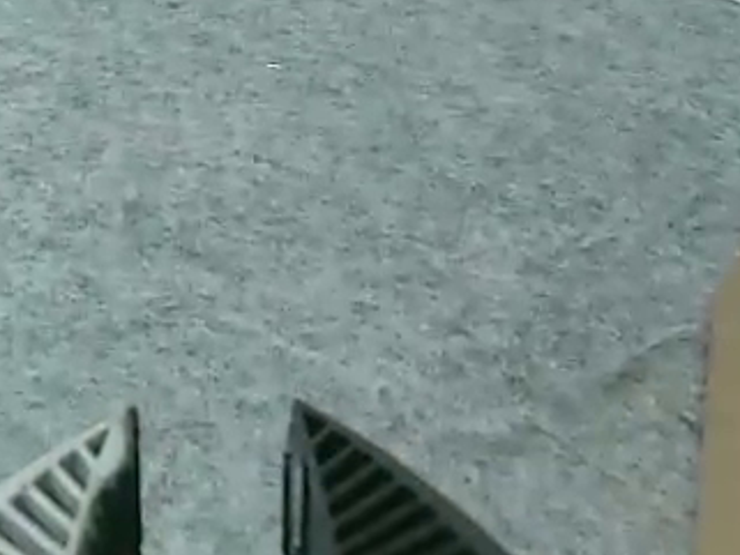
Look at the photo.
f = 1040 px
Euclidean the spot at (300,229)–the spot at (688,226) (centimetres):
11
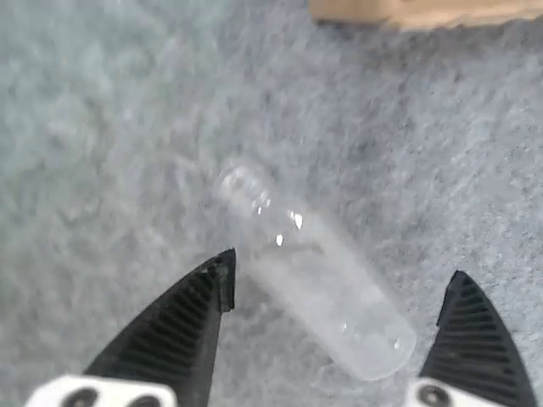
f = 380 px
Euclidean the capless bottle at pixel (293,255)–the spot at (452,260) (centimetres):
10
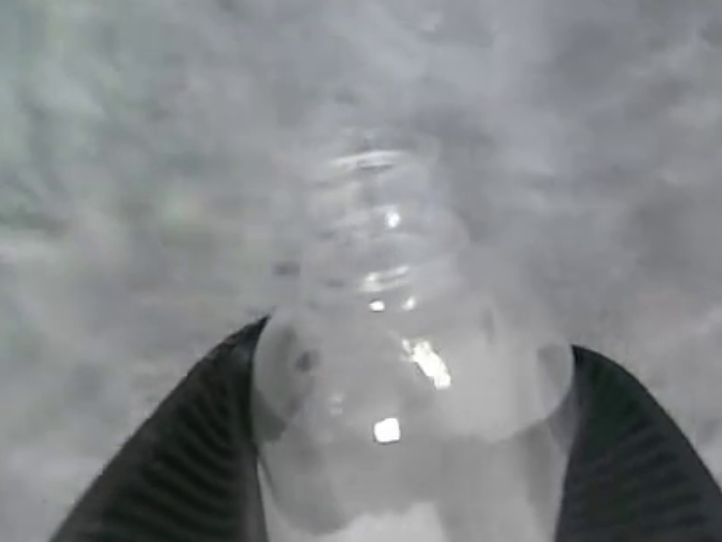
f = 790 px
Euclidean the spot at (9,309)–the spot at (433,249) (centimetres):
6
